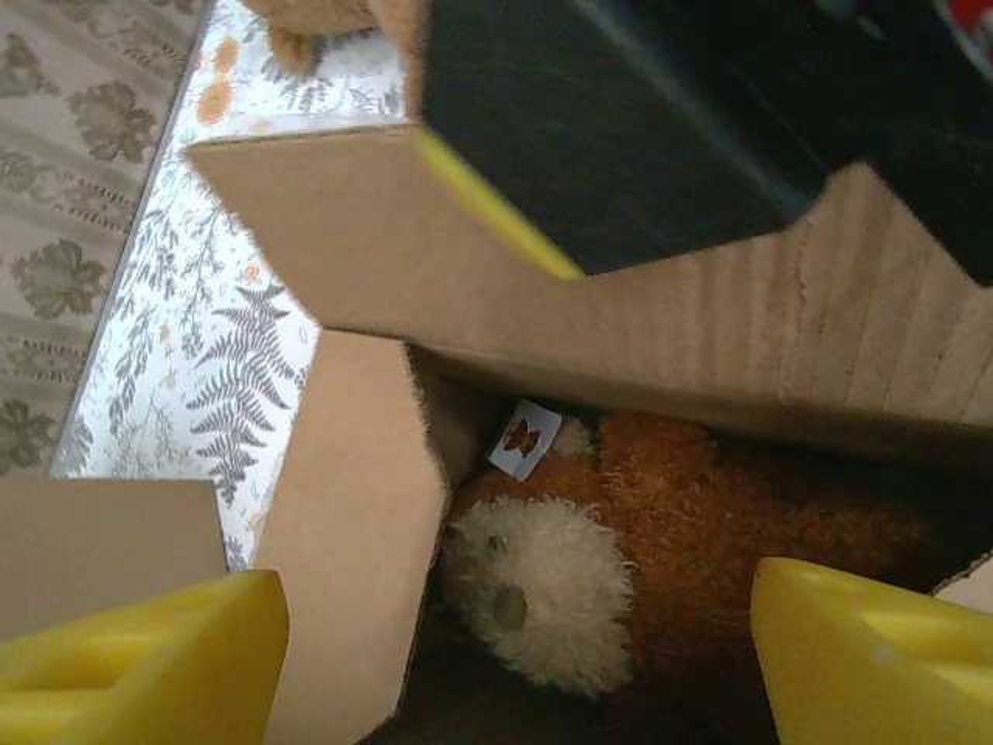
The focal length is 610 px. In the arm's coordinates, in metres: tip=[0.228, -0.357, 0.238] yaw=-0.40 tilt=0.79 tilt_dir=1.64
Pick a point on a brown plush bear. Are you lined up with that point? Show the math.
Brown plush bear: pixel (621, 528)
Going straight down, the gripper lands at: (667, 549)
Error right in the picture ~ -0.016 m
Error up in the picture ~ 0.006 m
Picture right, in the arm's axes = (cos(yaw), sin(yaw)) = (cos(-0.40), sin(-0.40)) = (0.921, -0.389)
Picture up, in the arm's axes = (-sin(yaw), cos(yaw)) = (0.389, 0.921)
Move = error right * picture right + error up * picture up = -0.016 * (0.921, -0.389) + 0.006 * (0.389, 0.921) = (-0.012, 0.012) m
New position = tip + move = (0.228, -0.357) + (-0.012, 0.012) = (0.216, -0.345) m
Length of the move = sqrt((-0.012)**2 + 0.012**2) = 0.017 m
Lined up (within 0.02 m)? 0.017 < 0.02, so yes
